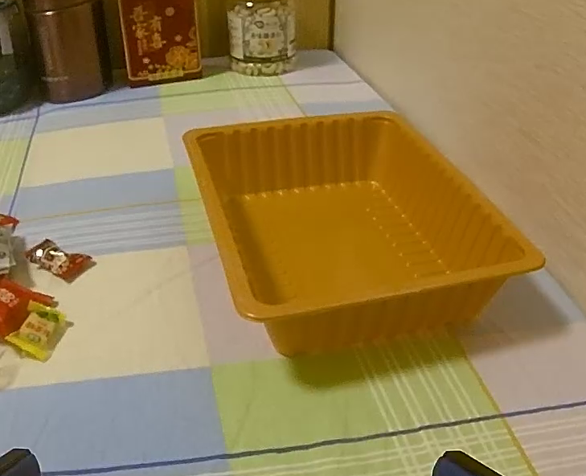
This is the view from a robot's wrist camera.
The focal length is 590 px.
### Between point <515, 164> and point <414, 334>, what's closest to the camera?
Point <414, 334>.

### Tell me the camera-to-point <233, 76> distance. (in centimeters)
85.1 centimeters.

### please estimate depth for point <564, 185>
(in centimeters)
45.9 centimeters.

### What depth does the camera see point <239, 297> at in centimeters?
35.2 centimeters.

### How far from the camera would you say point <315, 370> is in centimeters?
38.9 centimeters.

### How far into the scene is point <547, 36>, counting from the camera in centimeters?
44.8 centimeters.

